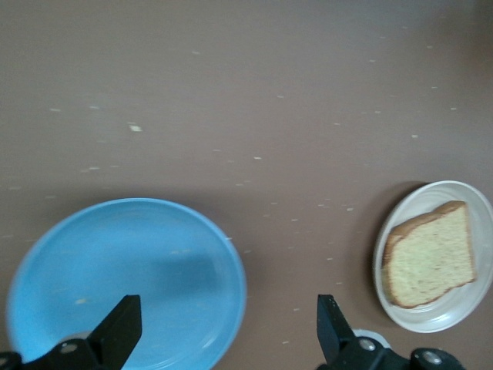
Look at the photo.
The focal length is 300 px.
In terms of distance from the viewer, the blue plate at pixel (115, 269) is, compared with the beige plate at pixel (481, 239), closer.
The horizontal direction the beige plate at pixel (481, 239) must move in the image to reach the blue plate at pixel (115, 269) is left.
